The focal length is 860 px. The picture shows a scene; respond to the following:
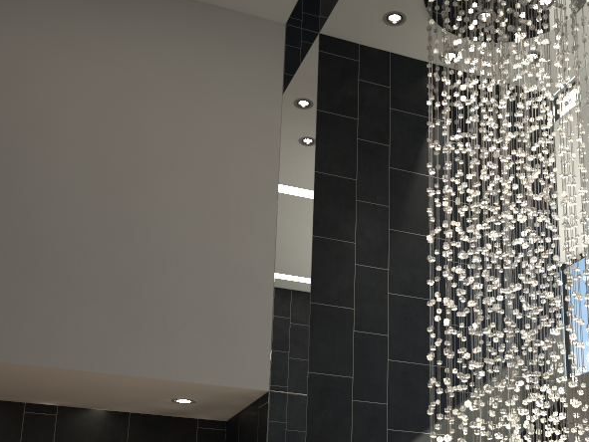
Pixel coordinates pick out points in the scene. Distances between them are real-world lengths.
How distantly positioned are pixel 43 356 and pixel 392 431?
261 centimetres

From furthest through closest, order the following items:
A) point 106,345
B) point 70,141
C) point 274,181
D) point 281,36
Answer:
1. point 281,36
2. point 274,181
3. point 70,141
4. point 106,345

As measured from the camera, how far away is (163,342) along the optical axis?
242 inches

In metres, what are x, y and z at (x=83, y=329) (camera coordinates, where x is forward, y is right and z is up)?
(6.01, -1.46, -0.75)

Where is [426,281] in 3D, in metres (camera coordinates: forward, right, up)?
(7.05, 1.08, -0.49)

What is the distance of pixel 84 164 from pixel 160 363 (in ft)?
5.13

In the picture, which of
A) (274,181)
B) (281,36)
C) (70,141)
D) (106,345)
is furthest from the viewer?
(281,36)

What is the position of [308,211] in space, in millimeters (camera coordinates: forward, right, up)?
(6940, 113, 64)

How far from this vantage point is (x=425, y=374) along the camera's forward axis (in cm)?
672

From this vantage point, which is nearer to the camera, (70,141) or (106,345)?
(106,345)

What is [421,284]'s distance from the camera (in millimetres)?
7022

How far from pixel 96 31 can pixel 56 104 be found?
707 mm

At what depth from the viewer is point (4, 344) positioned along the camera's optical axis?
5.80 m

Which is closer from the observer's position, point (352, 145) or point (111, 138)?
point (111, 138)

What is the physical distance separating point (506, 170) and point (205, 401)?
2.89m

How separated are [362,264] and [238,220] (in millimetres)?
1046

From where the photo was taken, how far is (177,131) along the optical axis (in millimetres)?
6838

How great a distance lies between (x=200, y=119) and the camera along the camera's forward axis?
6.94 meters

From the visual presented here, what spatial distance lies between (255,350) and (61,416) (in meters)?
1.84

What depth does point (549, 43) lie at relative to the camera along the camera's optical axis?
7.31 metres

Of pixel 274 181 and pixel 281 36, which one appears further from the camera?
pixel 281 36

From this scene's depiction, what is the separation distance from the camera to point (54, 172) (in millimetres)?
6393

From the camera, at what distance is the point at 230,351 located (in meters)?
6.28
